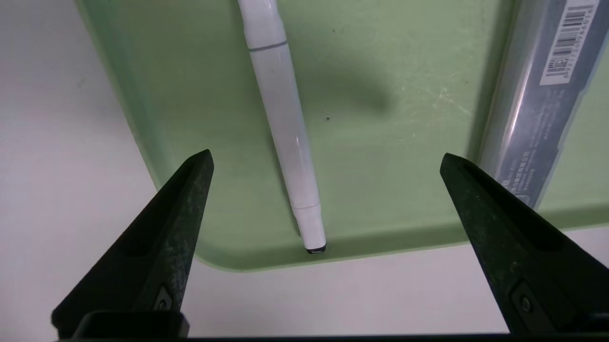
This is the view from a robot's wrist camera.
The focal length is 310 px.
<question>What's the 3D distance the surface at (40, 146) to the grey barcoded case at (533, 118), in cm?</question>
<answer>24.1 cm.</answer>
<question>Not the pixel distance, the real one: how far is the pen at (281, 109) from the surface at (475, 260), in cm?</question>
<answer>17.8 cm.</answer>
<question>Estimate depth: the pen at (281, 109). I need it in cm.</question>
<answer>13.3 cm.</answer>
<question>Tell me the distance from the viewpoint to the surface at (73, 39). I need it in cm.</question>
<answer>13.0 cm.</answer>
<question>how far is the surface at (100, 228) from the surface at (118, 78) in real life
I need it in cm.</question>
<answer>9.9 cm.</answer>
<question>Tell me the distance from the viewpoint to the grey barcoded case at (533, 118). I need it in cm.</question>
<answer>14.1 cm.</answer>
